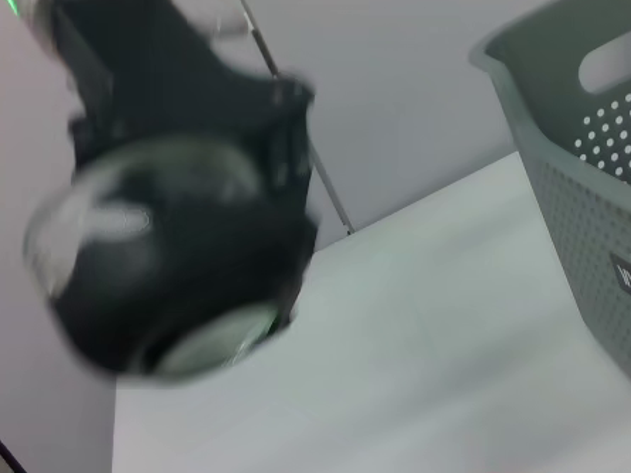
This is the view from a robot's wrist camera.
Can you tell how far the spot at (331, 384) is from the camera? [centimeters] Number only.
62
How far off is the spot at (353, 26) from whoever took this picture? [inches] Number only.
30
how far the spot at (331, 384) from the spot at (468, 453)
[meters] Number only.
0.15
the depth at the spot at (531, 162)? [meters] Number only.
0.46
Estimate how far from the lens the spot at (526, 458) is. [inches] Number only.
18
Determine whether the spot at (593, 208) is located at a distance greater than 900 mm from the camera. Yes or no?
no
